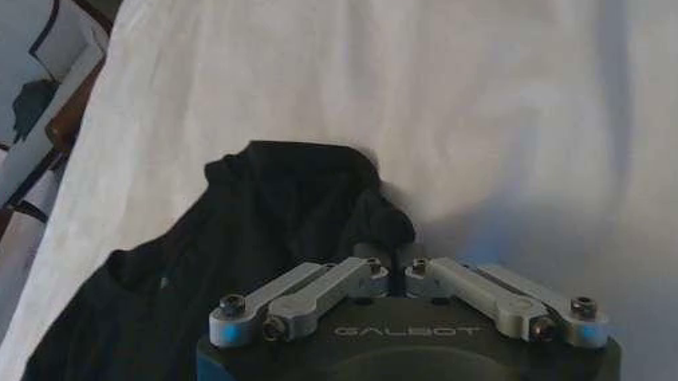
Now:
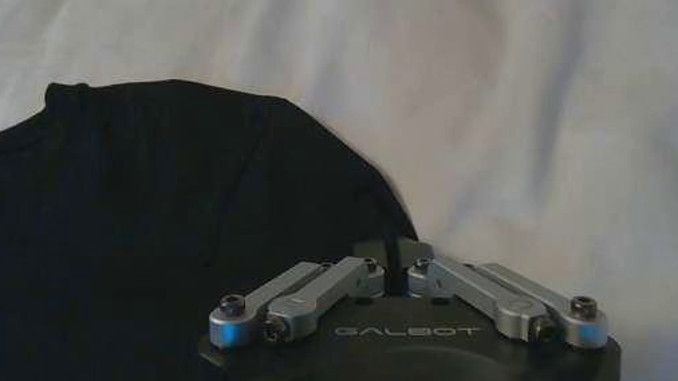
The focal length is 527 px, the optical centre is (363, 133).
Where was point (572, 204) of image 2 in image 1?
[660, 93]
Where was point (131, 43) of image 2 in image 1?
[253, 112]
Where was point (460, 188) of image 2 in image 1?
[559, 118]
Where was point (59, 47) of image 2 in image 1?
[200, 139]
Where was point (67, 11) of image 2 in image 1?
[194, 109]
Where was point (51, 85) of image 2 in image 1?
[206, 166]
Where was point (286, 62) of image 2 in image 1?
[380, 76]
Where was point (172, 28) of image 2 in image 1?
[279, 88]
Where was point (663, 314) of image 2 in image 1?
out of view
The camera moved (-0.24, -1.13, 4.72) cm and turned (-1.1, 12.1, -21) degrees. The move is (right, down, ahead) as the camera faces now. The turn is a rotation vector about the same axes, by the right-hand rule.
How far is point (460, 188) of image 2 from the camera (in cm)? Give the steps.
Same point in image 1: (559, 118)
Lens distortion: small
With the camera's turn undone = (559, 118) rotated by (1.1, -12.1, 21) degrees = (437, 157)
Shift in y = 157 - 188 = -31 px
Pixels from centre = 157 - 133 = 24 px
Depth = (focal length · move down - pixels from centre · move ahead) / shift = (527 · (-1.13) - 24 · 4.72) / (-31) = (-595.51 - 113.28) / (-31) = -708.79 / (-31) = 22.9 cm
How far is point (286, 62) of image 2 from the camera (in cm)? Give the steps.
Same point in image 1: (380, 76)
Lens distortion: small
With the camera's turn undone = (380, 76) rotated by (1.1, -12.1, 21) degrees = (292, 55)
Shift in y = 55 - 62 = -7 px, too small to triangulate
Depth by eye ≈ 32.5 cm
